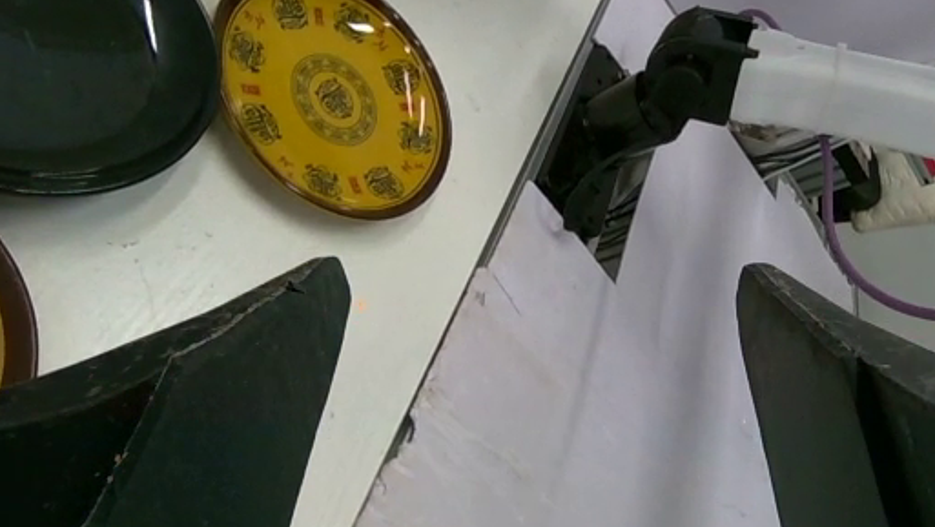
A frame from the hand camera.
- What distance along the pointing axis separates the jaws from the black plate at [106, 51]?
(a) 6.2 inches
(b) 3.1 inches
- (a)
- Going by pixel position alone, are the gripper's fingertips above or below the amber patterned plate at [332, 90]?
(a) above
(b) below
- (b)
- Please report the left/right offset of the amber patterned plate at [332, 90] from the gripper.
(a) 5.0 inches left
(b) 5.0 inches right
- (a)
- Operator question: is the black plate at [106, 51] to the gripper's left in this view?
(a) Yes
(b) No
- (a)
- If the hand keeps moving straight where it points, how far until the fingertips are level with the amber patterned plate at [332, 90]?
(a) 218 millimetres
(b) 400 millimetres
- (a)
